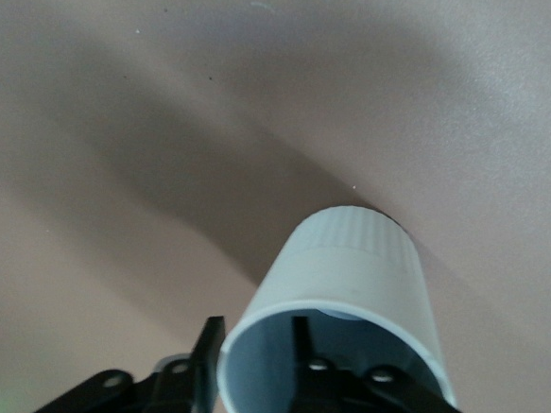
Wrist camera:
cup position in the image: column 352, row 266
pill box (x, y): No pill box visible
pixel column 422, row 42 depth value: 6.2 inches
